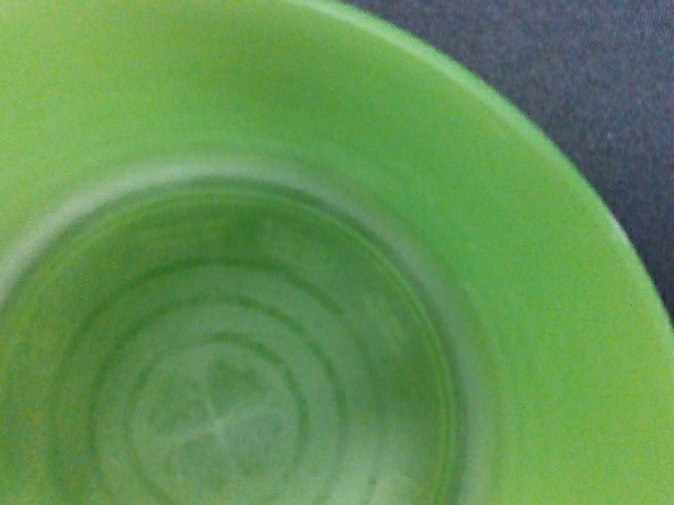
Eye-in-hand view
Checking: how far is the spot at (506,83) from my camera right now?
11.2 centimeters.
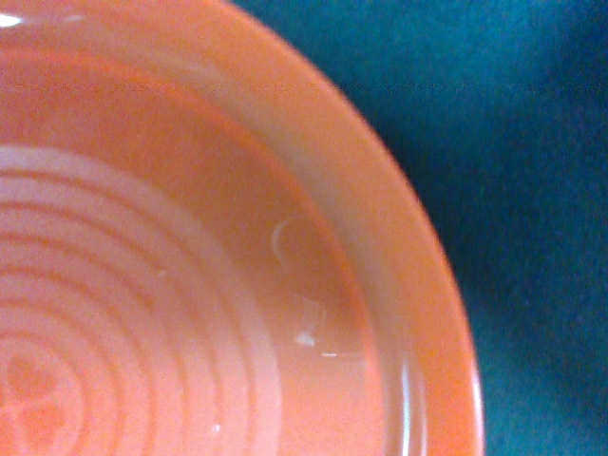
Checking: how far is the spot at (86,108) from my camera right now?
12.1 centimeters.
